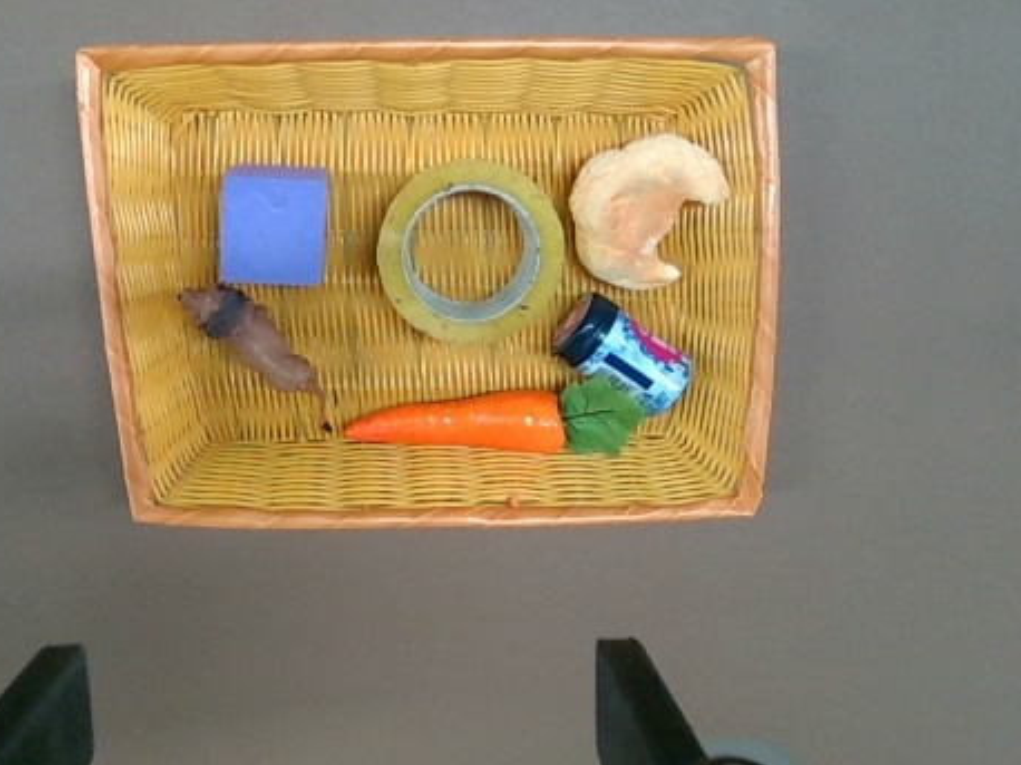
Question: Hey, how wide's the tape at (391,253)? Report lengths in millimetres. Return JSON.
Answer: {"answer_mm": 111}

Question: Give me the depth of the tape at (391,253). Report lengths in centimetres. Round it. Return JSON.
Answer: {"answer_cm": 52}

